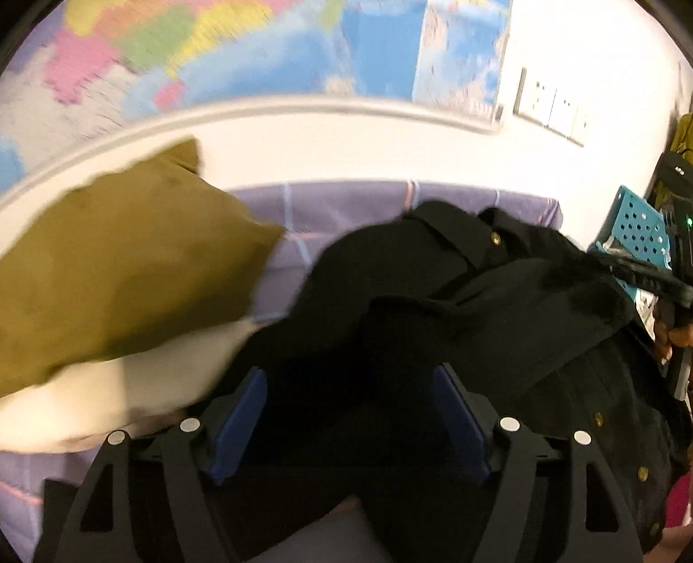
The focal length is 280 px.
- What's the range from the camera to the switch panel located at (550, 107)? Use centimetres. Reply in plain English.
- 32.8 centimetres, roughly.
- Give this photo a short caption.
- Dark buttoned garment on a bed
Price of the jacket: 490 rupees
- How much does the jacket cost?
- The jacket costs 490 rupees.
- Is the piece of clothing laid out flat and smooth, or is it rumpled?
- It is rumpled, with parts of it folded over.
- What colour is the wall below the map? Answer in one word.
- White
- What distance is the spot at pixel (230, 183) from the camera at? Use centimetres. Reply in plain English.
- That's 30.9 centimetres.
- Give me the depth of the purple checked sheet located at (347, 204). Use centimetres. Reply in plain English.
- Close to 35.1 centimetres.
- Who's farther from the camera here, the spot at pixel (475, 184) or the spot at pixel (212, 174)? Reply in plain English.
- The spot at pixel (475, 184), it's more distant.
